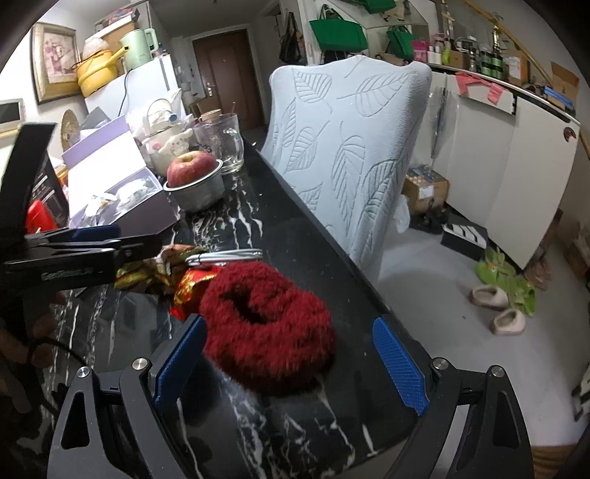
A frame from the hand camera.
Operator: distance from camera to the spot at (427, 241), in cm? A rough figure will do.
Robot: 116 centimetres.
Operator: how far away is the spot at (305, 147) from the camera in this shot
(in cm) A rough figure will do.
Robot: Its depth is about 45 centimetres.
Operator: From this vantage point, how far off is the spot at (333, 206), in cm? A rough figure will do.
Robot: Approximately 40 centimetres.
